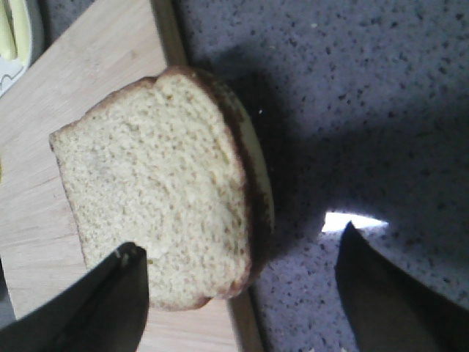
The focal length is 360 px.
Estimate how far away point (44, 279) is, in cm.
32.0
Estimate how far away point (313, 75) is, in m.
0.154
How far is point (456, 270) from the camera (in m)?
0.130
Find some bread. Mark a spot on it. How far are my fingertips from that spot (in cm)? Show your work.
Where the fingertips would meet: pixel (241, 266), depth ~ 11.7 cm
Bread: pixel (157, 183), depth ~ 17.5 cm
Ahead = object depth - fingertip depth = 17.5 - 11.7 = 5.8 cm
Right of the fingertips ~ -3.9 cm
Down from the fingertips ~ -2.4 cm
Distance = sqrt(ahead**2 + right**2 + down**2) = sqrt(5.8**2 + (-3.9)**2 + (-2.4)**2) = 7.4 cm
